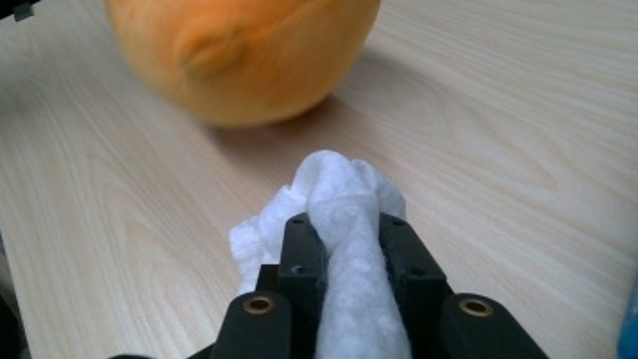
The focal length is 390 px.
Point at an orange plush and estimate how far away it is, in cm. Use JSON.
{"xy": [245, 59], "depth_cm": 16.5}
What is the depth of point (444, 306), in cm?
6.9
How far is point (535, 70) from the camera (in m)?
0.226
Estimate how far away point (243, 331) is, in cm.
6.2
